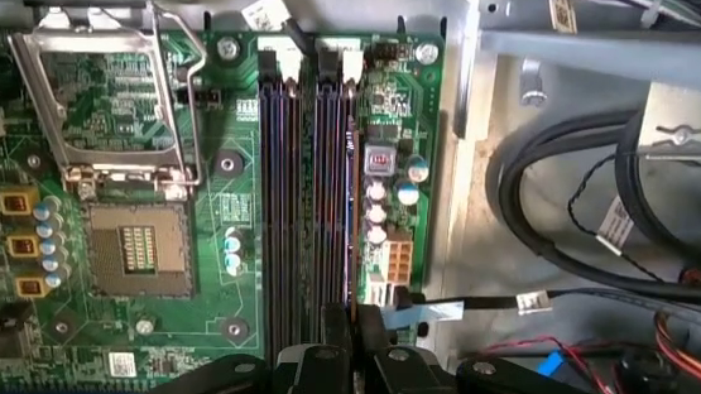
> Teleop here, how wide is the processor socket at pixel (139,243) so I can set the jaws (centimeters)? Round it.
Just about 4 cm.
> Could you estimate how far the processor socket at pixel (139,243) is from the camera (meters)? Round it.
Depth: 0.20 m.
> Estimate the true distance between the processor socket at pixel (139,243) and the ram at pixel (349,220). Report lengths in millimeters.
Around 86 mm.
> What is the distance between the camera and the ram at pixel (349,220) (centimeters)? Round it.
Close to 19 cm.
